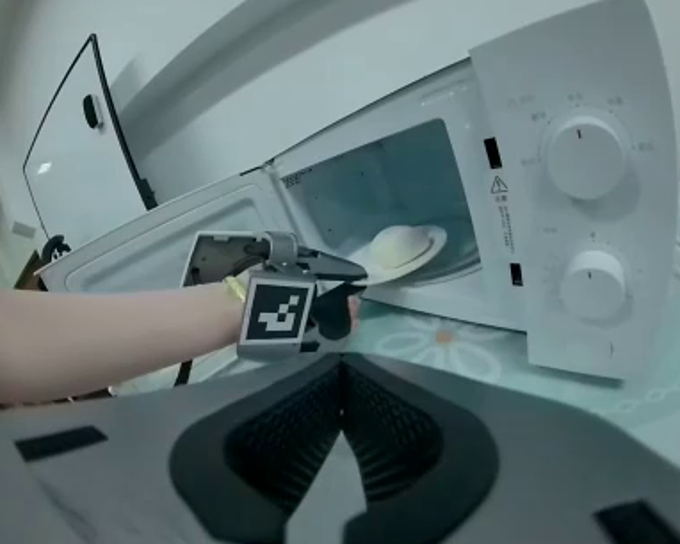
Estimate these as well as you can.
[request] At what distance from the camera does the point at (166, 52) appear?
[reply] Looks like 23.5 inches.
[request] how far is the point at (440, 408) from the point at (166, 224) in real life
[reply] About 14.3 inches, straight-line.
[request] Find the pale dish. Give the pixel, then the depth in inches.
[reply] (403, 249), 13.4 inches
